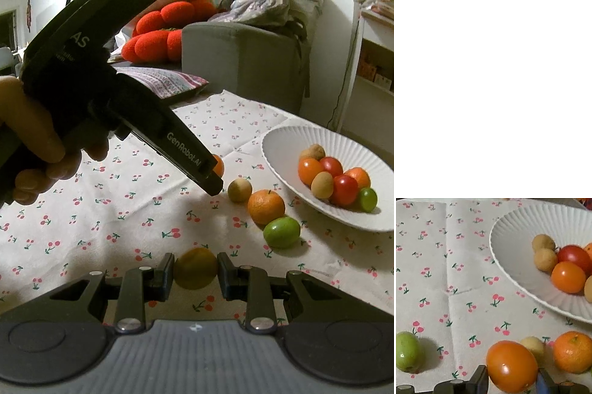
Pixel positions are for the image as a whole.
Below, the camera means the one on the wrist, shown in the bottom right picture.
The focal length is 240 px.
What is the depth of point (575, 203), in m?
1.241
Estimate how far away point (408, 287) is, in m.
0.238
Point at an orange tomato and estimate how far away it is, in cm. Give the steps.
Location: (511, 366)
Endpoints: (491, 346), (530, 386)
Span in pixels = sqrt((530 - 491)^2 + (386 - 346)^2) = 56 px
Actual span: about 3.5 cm
Depth = focal length * actual span / span in pixels = 240 * 3.5 / 56 = 15.0 cm
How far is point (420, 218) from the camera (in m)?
0.322
